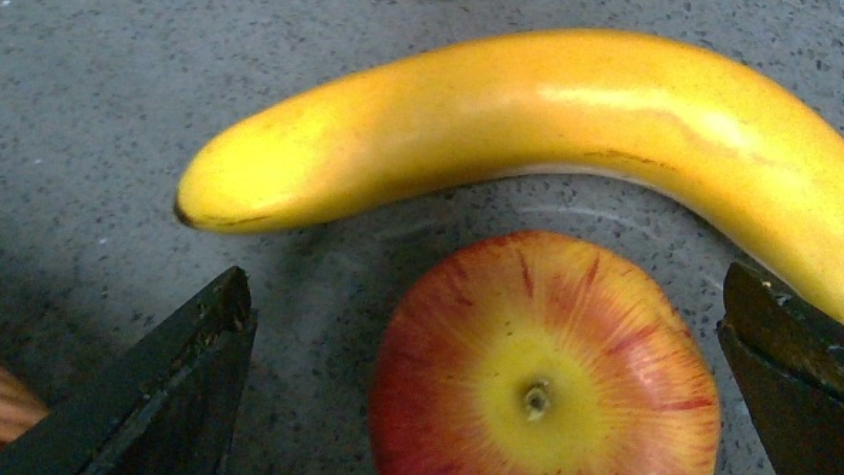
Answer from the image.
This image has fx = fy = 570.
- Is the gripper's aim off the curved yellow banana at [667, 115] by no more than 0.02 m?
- nope
